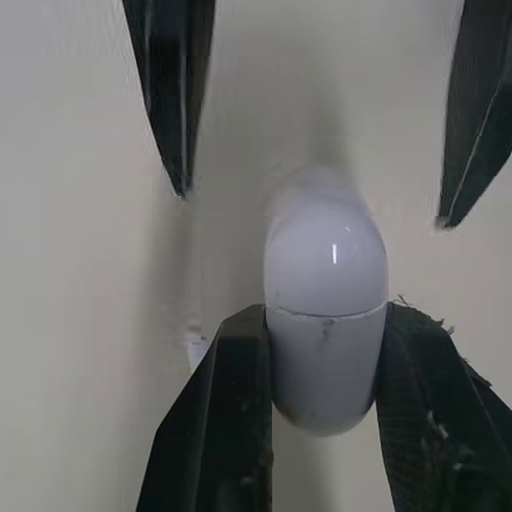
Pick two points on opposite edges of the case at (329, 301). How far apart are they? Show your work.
Physical size ≈ 1.9 cm
Opposite edges: (265, 301), (387, 301)
Size in the image = 387 − 265 = 122 px
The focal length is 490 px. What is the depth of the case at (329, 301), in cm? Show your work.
Depth = focal length × physical size ÷ size in the image = 490 × 1.9 ÷ 122 = 7.6 cm
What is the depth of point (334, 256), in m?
0.074
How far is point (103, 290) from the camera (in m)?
0.184
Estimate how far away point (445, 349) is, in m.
0.071
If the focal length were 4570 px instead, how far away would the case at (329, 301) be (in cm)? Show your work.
Depth = focal length × physical size ÷ size in the image = 4570 × 1.9 ÷ 122 = 71.2 cm
